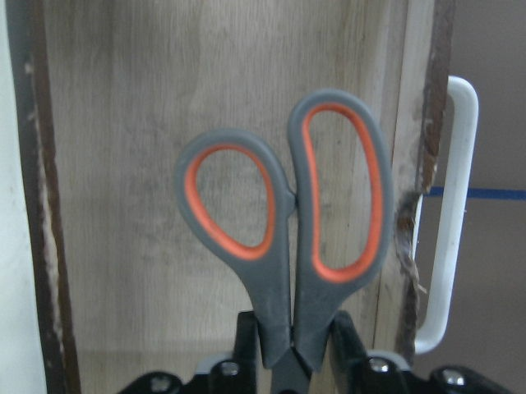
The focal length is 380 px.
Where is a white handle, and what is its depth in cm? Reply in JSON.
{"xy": [430, 334], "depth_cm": 24.1}
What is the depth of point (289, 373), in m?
0.15
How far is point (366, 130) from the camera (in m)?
0.14
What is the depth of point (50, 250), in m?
0.16
